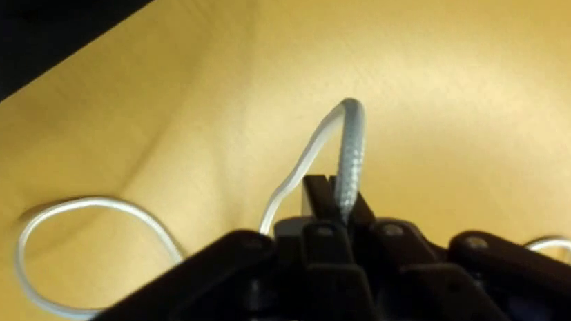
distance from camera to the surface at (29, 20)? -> Approximately 118.8 cm.
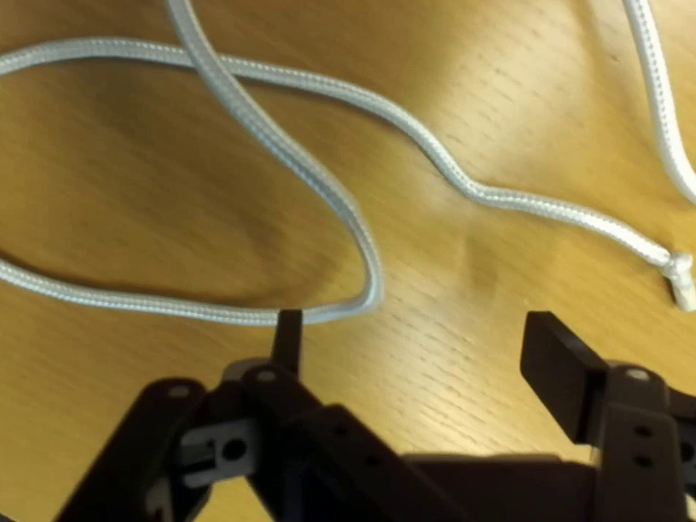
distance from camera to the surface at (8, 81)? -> Approximately 17.3 cm.
